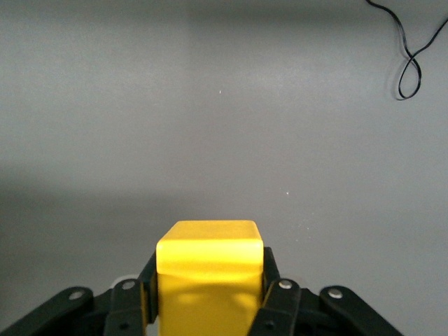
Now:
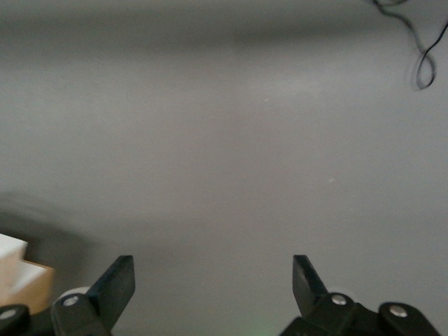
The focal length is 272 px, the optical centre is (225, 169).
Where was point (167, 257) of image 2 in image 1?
[94, 259]
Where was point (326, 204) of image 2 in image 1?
[279, 220]
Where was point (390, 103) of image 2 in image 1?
[365, 112]
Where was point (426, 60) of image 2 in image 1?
[413, 66]
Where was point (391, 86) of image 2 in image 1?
[369, 92]
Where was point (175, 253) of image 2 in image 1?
[103, 256]
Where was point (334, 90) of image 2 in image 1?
[301, 89]
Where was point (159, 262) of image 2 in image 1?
[85, 264]
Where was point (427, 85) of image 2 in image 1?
[410, 94]
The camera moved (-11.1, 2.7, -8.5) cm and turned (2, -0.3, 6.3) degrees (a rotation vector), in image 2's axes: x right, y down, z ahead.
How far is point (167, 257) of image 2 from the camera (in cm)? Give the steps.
Same point in image 1: (94, 259)
Lens distortion: small
Corrected for the turn = (94, 259) rotated by (-2, 0.3, -6.3) degrees = (105, 283)
Disparity in x = 105 − 167 = -62 px
Pixels from centre = 105 − 225 = -120 px
Depth = (focal length × move right − pixels from centre × move ahead) / disparity = (272 × (-11.1) − (-120) × (-8.5)) / (-62) = (-3019.2 − 1020) / (-62) = -4039.2 / (-62) = 65.1 cm
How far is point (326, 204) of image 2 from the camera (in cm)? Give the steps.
Same point in image 1: (279, 220)
Lens distortion: small
Corrected for the turn = (279, 220) rotated by (-2, 0.3, -6.3) degrees = (287, 224)
Disparity in x = 287 − 326 = -39 px
Pixels from centre = 287 − 225 = 62 px
Depth = (focal length × move right − pixels from centre × move ahead) / disparity = (272 × (-11.1) − 62 × (-8.5)) / (-39) = (-3019.2 − (-527)) / (-39) = -2492.2 / (-39) = 63.9 cm
